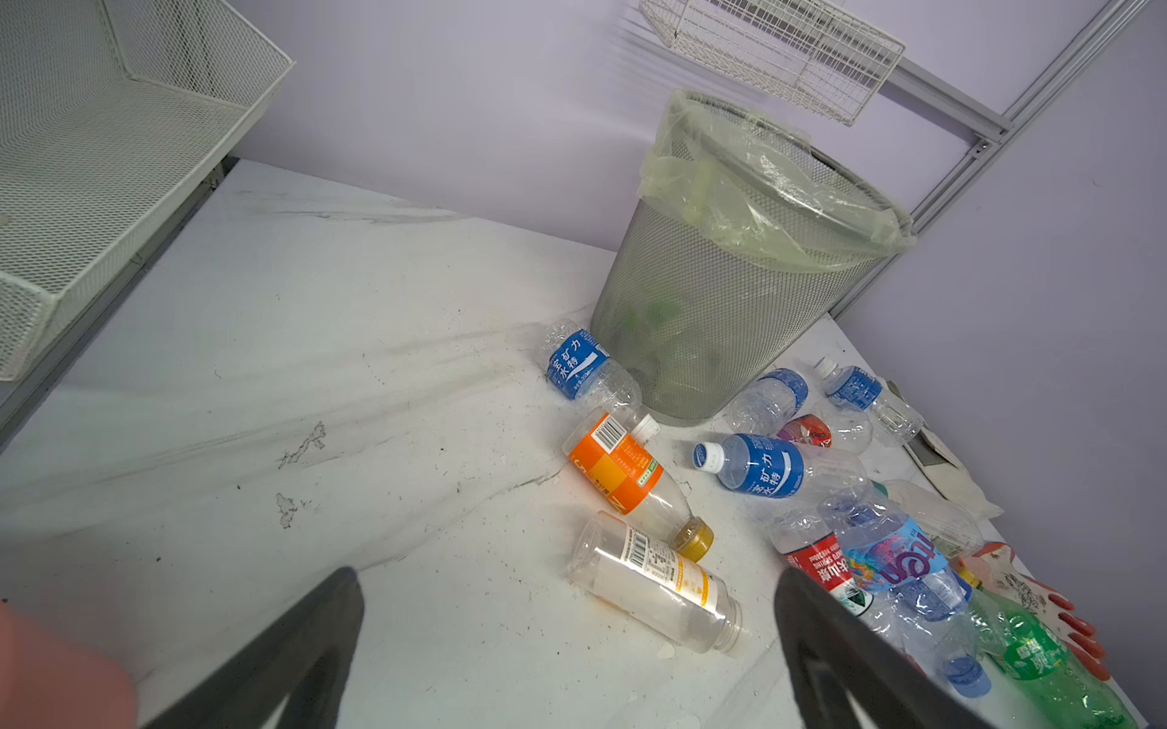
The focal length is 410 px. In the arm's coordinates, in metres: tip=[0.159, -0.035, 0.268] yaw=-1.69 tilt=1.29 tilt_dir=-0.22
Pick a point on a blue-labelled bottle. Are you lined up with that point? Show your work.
Blue-labelled bottle: pixel (767, 466)
Where the gripper would land if lowered vertically: below the picture
Gap right in the picture ≈ 0.300 m
Gap up in the picture ≈ 0.212 m
Picture right, in the arm's axes = (cos(yaw), sin(yaw)) = (cos(-1.69), sin(-1.69)) = (-0.119, -0.993)
Picture up, in the arm's axes = (-sin(yaw), cos(yaw)) = (0.993, -0.119)
Move = gap right × picture right + gap up × picture up = 0.300 × (-0.119, -0.993) + 0.212 × (0.993, -0.119) = (0.175, -0.323) m
New position = tip + move = (0.159, -0.035) + (0.175, -0.323) = (0.334, -0.358) m
Length of the move = √(0.175² + (-0.323)²) = 0.367 m
Lined up (within 0.02 m)? 0.367 ≥ 0.02, so no
